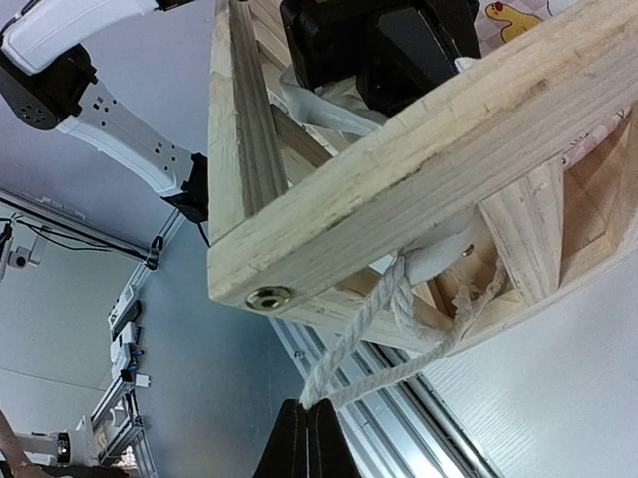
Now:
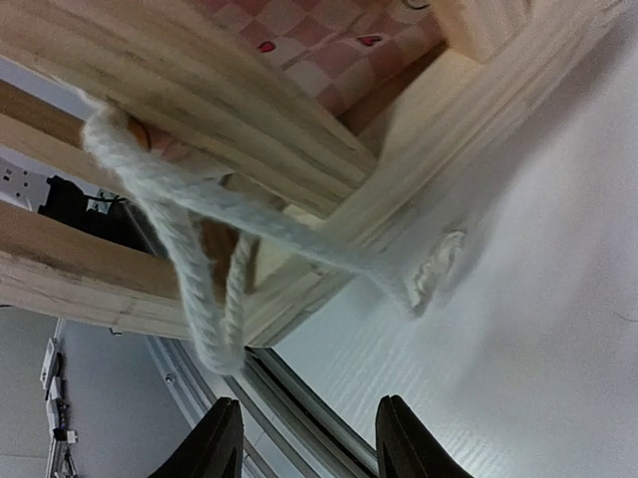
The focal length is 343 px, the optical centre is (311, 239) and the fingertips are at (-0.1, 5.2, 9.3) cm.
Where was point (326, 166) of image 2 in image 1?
[541, 277]
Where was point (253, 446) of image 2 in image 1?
[374, 416]
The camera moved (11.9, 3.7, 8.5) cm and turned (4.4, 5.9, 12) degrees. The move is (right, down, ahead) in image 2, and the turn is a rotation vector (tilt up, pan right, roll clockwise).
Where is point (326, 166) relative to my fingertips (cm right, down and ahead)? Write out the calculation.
Match in image 1: (541, 277)
Lens distortion: too large to triangulate
Depth by eye ~ 9.1 cm
Right of the camera = (x - centre x) * depth / focal length = (326 - 311) * 9.1 / 343 = 0.4 cm
Down from the camera = (y - centre y) * depth / focal length = (166 - 239) * 9.1 / 343 = -1.9 cm
Offset = (right, down, depth) - fingertips = (0.4, -1.9, 9.1) - (-0.1, 5.2, 9.3) = (0.5, -7.1, -0.2) cm
Between the fingers? no
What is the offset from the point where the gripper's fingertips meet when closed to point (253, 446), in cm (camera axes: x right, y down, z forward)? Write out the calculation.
Match in image 1: (374, 416)
Lens distortion: too large to triangulate
Depth by eye ~ 23.2 cm
Right of the camera ~ -4.5 cm
Down from the camera ~ 16.2 cm
Offset = (right, down, depth) - fingertips = (-4.5, 16.2, 23.2) - (-0.1, 5.2, 9.3) = (-4.4, 11.0, 13.9) cm
Between the fingers? no
